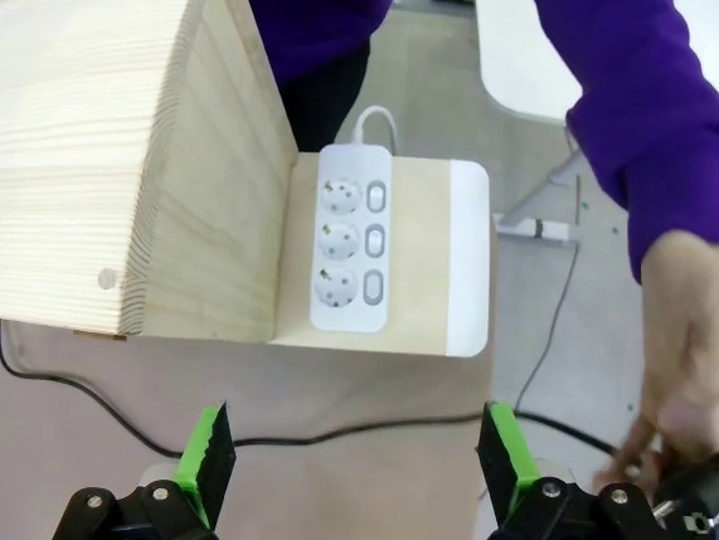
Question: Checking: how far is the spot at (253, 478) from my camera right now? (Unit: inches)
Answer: Somewhere near 17.9 in.

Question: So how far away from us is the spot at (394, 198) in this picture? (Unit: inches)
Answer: It's roughly 18.0 in from the lens.

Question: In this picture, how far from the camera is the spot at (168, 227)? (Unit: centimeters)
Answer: Depth: 18.1 cm.

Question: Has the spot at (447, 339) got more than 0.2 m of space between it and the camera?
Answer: Yep.

